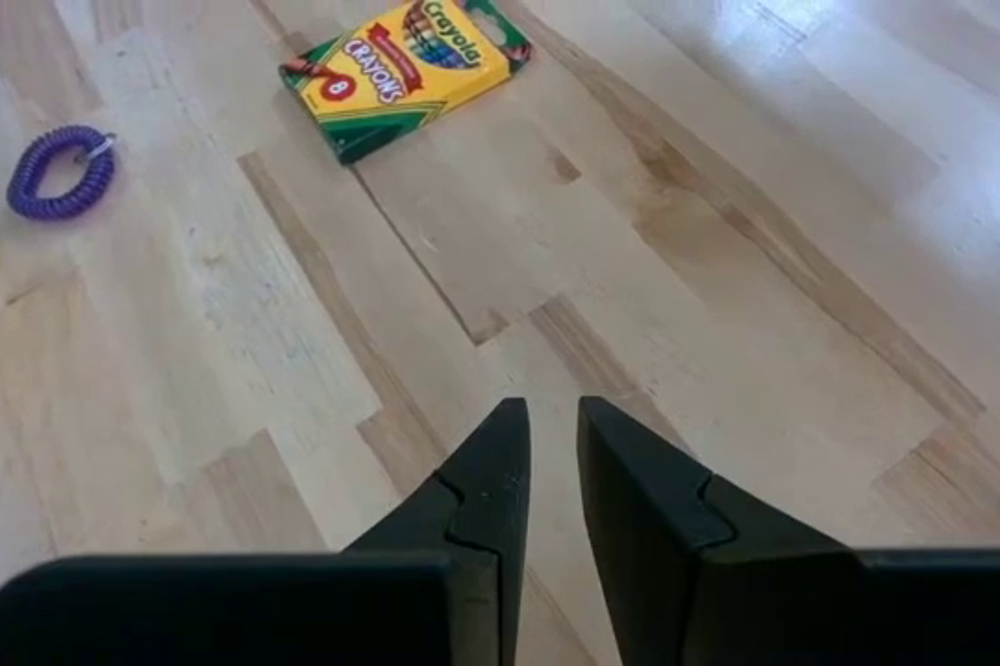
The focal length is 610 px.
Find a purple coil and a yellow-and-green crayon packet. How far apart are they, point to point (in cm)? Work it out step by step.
Purple coil: at (71, 139), depth ≈ 30.5 cm
Yellow-and-green crayon packet: at (404, 67), depth ≈ 30.3 cm
Gap in the image plane ≈ 17.4 cm
Depth gap = 30.5 − 30.3 = 0.2 cm
Straight-line distance = √(gap in the image plane² + depth gap²) = √(17.4² + 0.2²) = 17.4 cm
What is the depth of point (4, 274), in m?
0.280
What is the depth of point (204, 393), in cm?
24.8
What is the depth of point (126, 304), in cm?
26.9
